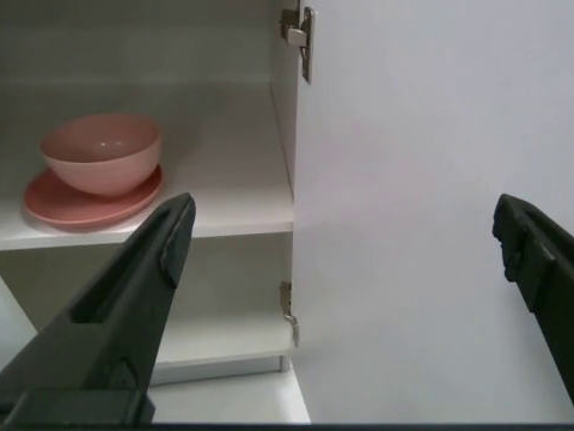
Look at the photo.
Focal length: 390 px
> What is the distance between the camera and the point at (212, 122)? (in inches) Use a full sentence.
The picture puts the point at (212, 122) at a depth of 26.6 inches.
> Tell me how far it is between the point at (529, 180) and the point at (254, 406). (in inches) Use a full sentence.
The straight-line distance between the point at (529, 180) and the point at (254, 406) is 27.5 inches.
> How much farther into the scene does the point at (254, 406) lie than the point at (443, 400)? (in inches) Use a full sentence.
From the camera, the point at (254, 406) is more distant than the point at (443, 400) by 19.4 inches.
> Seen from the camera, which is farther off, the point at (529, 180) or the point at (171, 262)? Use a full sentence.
Comparing the point at (171, 262) and the point at (529, 180), the more distant object is the point at (529, 180).
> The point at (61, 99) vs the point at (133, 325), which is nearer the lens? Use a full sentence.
From the camera's viewpoint, the closer of the point at (61, 99) and the point at (133, 325) is the point at (133, 325).
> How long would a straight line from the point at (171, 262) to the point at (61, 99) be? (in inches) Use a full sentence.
From the point at (171, 262) to the point at (61, 99) it is 30.2 inches.
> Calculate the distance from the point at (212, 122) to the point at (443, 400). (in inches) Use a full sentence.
The straight-line distance between the point at (212, 122) and the point at (443, 400) is 22.4 inches.
